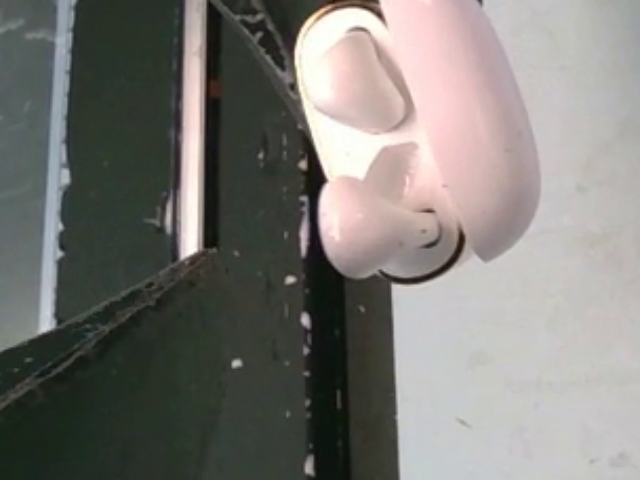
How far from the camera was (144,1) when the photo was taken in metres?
0.425

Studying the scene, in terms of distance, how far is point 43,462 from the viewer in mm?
96

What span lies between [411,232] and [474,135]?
0.023 m

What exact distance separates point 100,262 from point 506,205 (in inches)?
11.42

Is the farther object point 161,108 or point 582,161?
point 161,108

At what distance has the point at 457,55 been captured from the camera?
0.140m

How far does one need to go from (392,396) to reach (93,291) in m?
0.139

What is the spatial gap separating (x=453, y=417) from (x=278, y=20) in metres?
0.195

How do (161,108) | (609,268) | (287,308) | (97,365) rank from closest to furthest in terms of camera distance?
(97,365) < (609,268) < (287,308) < (161,108)

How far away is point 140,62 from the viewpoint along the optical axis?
1.374 feet

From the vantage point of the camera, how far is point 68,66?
1.435 ft

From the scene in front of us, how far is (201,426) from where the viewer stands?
143 mm

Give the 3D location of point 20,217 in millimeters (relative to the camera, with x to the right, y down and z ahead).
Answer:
(-130, -11, 435)

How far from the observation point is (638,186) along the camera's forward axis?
1.017ft

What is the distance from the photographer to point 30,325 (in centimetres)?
42.1

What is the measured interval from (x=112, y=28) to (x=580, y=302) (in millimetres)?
249

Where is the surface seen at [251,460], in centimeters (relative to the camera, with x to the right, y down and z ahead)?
(-2.3, 8.2, 36.2)

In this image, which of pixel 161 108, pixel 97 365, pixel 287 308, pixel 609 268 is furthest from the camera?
pixel 161 108

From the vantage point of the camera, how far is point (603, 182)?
1.038ft

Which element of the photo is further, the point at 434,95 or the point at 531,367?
the point at 531,367

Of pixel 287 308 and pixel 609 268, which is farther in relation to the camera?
pixel 287 308

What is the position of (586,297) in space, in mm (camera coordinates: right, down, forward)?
(94, 21, 313)

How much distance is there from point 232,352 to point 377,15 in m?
0.234
